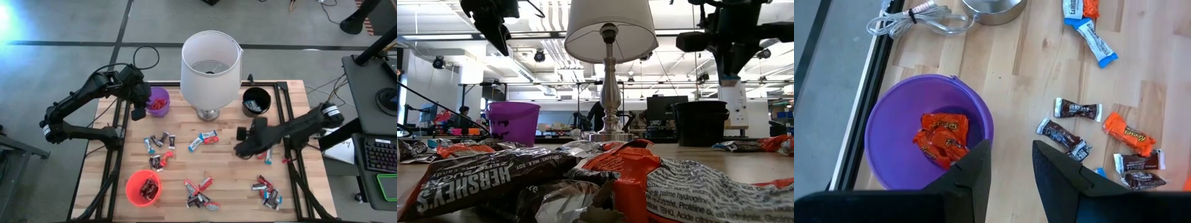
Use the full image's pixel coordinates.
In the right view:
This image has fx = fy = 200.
Operator: whats the distance to the purple cup at pixel (893,136) from the gripper fingers
[cm] A rough figure will do. Don't use digits.
Robot: Twenty-two centimetres
